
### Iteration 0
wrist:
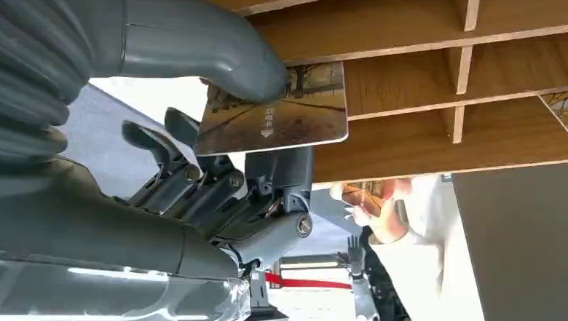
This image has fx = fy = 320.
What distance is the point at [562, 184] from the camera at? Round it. Roughly 24 centimeters.
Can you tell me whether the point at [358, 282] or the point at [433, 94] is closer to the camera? The point at [433, 94].
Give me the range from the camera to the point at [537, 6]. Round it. Roughly 11 centimeters.

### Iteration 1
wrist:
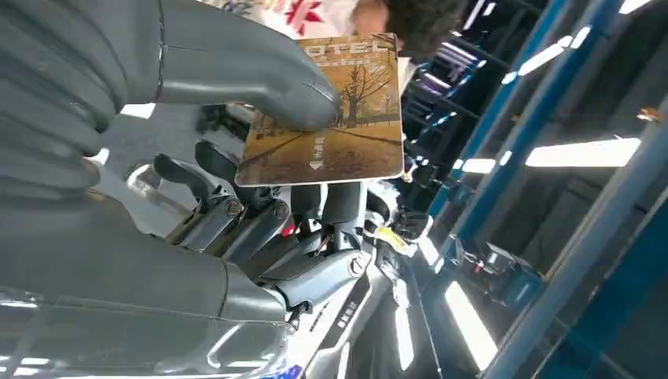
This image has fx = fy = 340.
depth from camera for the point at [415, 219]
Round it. Roughly 226 centimeters.
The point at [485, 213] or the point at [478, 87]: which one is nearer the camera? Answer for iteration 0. The point at [478, 87].
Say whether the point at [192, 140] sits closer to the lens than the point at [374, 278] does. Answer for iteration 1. Yes.
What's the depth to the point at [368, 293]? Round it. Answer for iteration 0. Roughly 176 centimeters.
